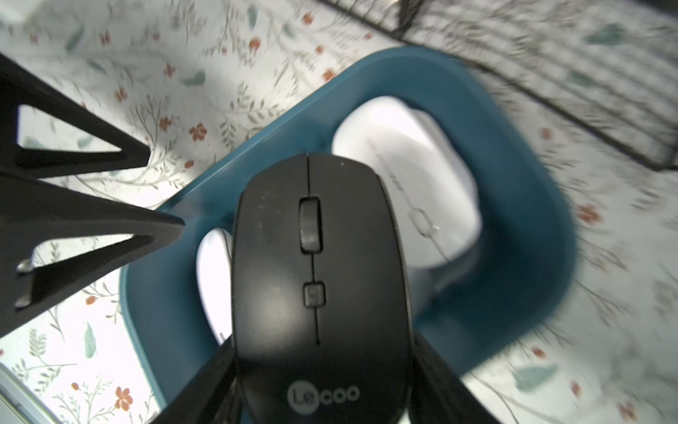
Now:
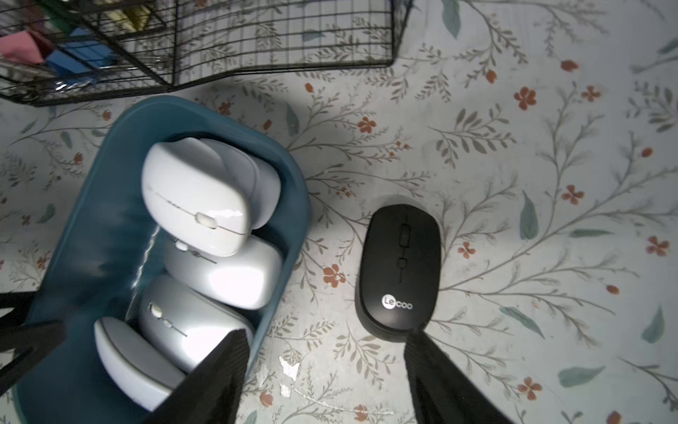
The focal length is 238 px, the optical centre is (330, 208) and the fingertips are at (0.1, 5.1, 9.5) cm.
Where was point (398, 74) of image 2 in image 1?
[655, 184]
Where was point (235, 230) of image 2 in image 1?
[444, 253]
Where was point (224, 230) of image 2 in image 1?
[433, 245]
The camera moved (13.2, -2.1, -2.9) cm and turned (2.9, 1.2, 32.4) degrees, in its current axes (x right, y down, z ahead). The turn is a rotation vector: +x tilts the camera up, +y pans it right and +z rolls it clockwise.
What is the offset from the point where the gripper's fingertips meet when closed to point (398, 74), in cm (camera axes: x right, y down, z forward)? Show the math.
Same point in image 1: (655, 184)
Lens distortion: small
With the camera's turn undone = (655, 184) rotated by (-2.9, -1.2, -32.4) degrees = (578, 35)
Parallax in x = 578 - 398 = 180 px
Pixels from centre = 578 - 330 = 248 px
Depth = (focal length * move right - pixels from centre * move ahead) / parallax = (238 * 13.2 - 248 * (-2.9)) / 180 = (3141.6 - (-719.2)) / 180 = 3860.8 / 180 = 21.4 cm
Right of the camera: about 6.1 cm
Down from the camera: about -11.3 cm
Offset = (right, down, depth) - fingertips = (6.1, -11.3, 21.4) - (0.1, 5.1, 9.5) = (6.0, -16.4, 11.9) cm
Would the fingertips close on that exact spot? no
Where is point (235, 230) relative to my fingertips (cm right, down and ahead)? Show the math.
Same point in image 1: (444, 253)
Lens distortion: small
With the camera's turn undone = (444, 253) rotated by (-2.9, -1.2, -32.4) degrees = (448, 198)
Parallax in x = 448 - 235 = 213 px
Pixels from centre = 448 - 330 = 118 px
Depth = (focal length * move right - pixels from centre * move ahead) / parallax = (238 * 13.2 - 118 * (-2.9)) / 213 = (3141.6 - (-342.2)) / 213 = 3483.8 / 213 = 16.4 cm
Right of the camera = (x - centre x) * depth / focal length = (235 - 330) * 16.4 / 238 = -6.5 cm
Down from the camera = (y - centre y) * depth / focal length = (230 - 208) * 16.4 / 238 = 1.5 cm
Offset = (right, down, depth) - fingertips = (-6.5, 1.5, 16.4) - (0.1, 5.1, 9.5) = (-6.6, -3.6, 6.9) cm
Would the fingertips close on that exact spot? no
